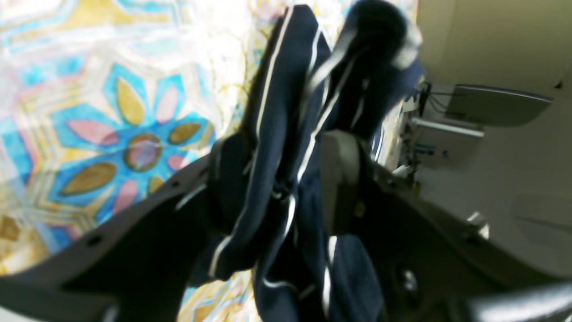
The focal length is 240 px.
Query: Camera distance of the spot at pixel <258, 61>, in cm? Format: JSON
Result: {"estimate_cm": 14.7}
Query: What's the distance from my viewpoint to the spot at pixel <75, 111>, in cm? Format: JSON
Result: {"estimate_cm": 8.5}
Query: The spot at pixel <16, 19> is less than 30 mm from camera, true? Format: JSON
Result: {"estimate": false}
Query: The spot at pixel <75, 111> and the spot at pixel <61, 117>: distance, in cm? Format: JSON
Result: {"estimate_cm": 0.5}
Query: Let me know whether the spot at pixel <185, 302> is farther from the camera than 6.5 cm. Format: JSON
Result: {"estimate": true}
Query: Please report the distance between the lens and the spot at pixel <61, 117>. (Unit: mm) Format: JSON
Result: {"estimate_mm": 82}
